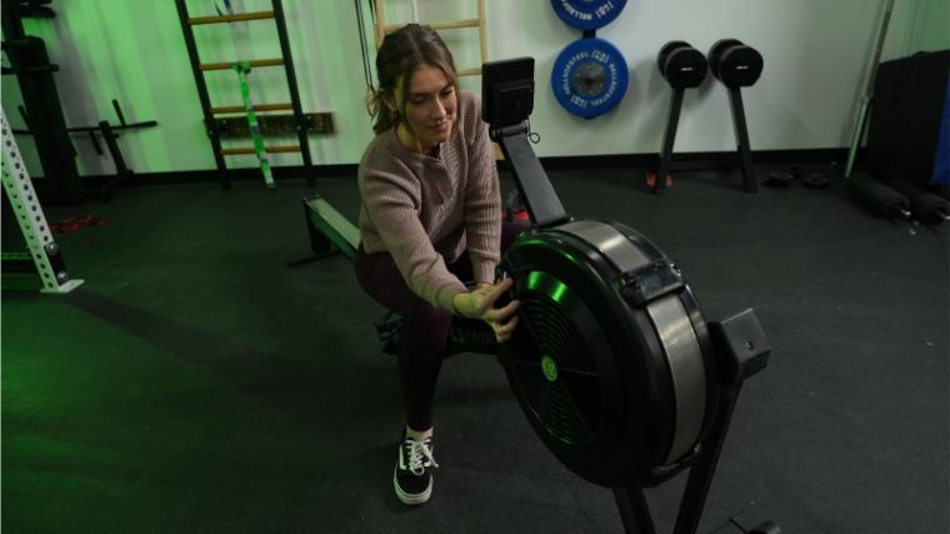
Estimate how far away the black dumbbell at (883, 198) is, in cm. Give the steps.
Edge pixels: (847, 181), (911, 215)
Real span ≈ 35.1 cm
Span in pixels = √((911 - 847)² + (215 - 181)²) = 72 px
Focal length ≈ 540 px
Distance from the camera = focal length × real span / span in pixels = 540 × 35.1 / 72 = 263.2 cm
